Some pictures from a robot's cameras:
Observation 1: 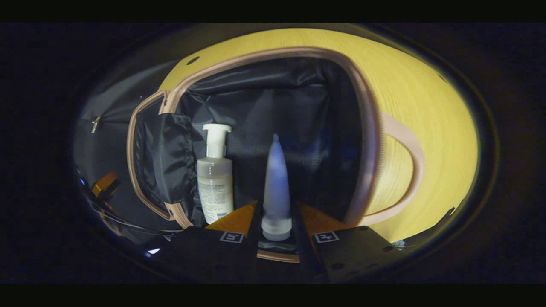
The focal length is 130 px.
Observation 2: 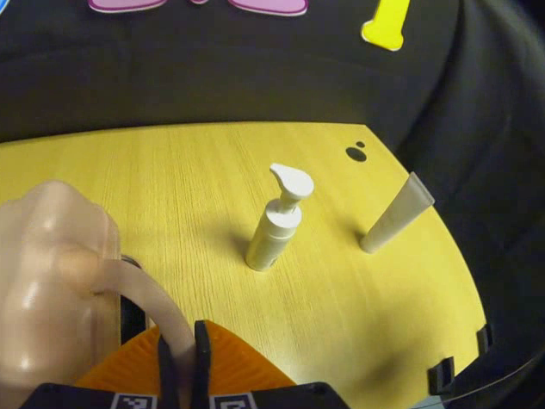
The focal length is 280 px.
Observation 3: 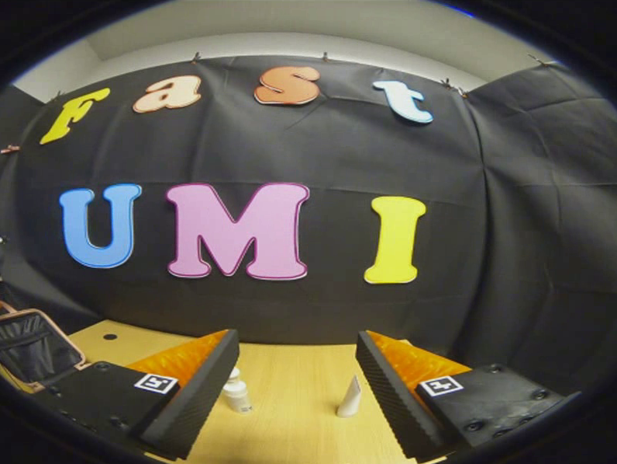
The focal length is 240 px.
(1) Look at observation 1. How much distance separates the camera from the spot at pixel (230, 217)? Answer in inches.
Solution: It's roughly 4.3in from the lens.
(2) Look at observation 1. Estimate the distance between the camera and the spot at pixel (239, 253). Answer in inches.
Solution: 2.1in.
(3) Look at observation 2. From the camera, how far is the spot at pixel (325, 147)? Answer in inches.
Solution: The depth is 25.6in.
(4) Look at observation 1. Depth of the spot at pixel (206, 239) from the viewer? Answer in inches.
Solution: It's about 2.4in away.
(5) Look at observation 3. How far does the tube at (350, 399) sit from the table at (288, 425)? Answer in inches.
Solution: That's roughly 5.7in.
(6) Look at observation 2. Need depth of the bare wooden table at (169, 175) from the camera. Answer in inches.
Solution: About 18.8in from the camera.
